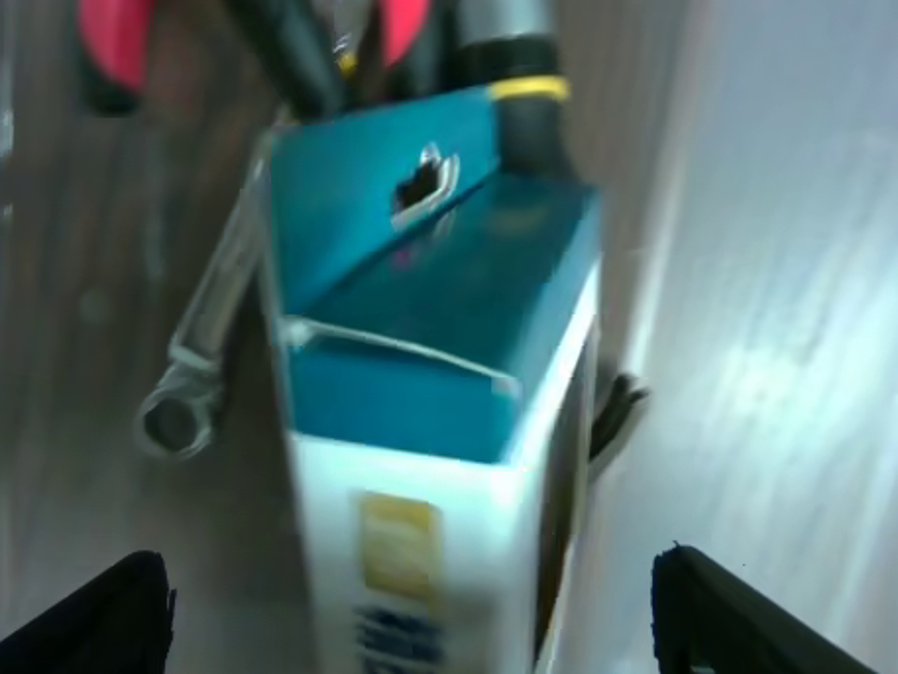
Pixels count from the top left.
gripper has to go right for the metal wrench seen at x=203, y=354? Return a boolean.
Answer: False
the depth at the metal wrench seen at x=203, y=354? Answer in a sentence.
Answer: The z-distance from the camera to the metal wrench seen at x=203, y=354 is 164 mm.
